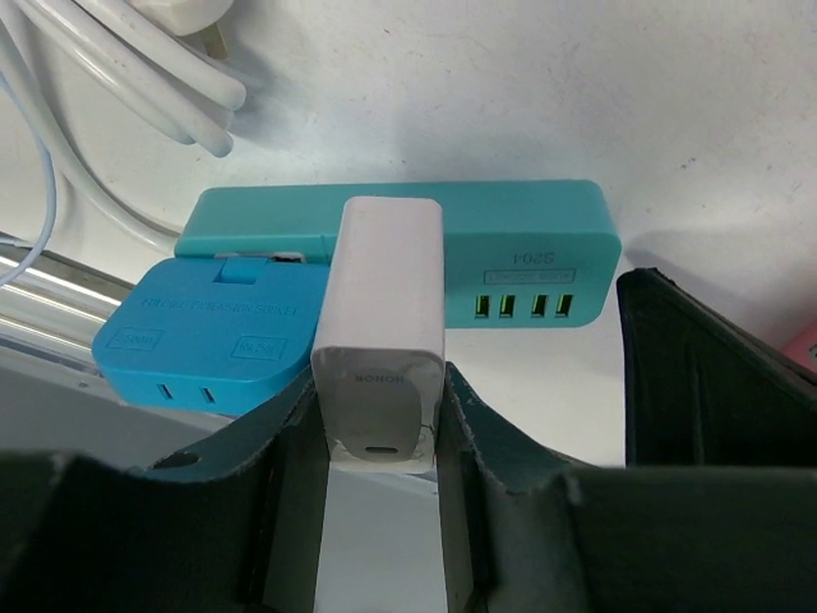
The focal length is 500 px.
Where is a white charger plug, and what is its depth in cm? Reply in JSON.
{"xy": [378, 351], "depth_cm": 10.6}
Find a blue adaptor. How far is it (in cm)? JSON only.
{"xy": [211, 335], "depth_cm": 14.3}
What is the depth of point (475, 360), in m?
0.267
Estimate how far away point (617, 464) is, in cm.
34.5
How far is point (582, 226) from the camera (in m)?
0.171
